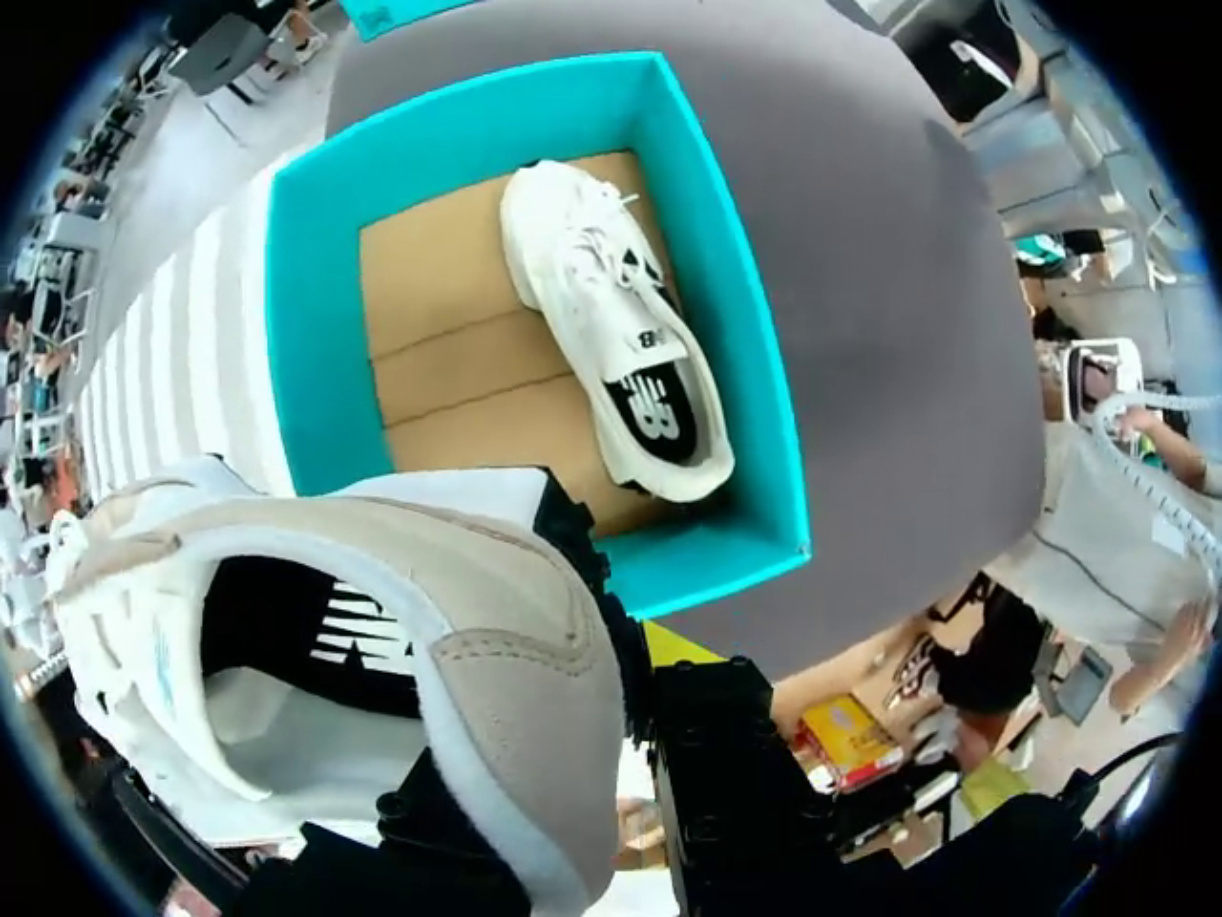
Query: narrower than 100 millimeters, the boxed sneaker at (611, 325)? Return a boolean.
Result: true
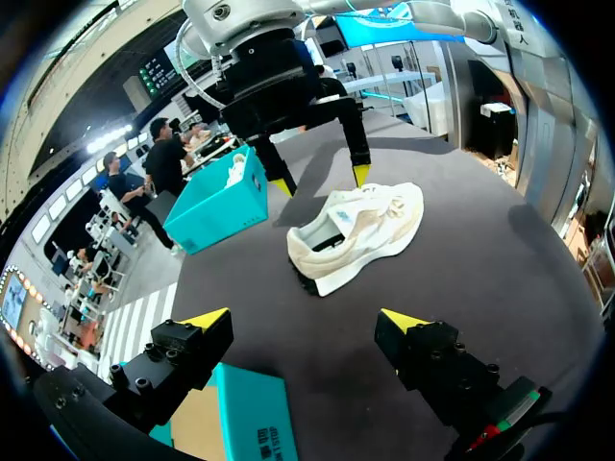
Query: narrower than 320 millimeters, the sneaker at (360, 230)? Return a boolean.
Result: true
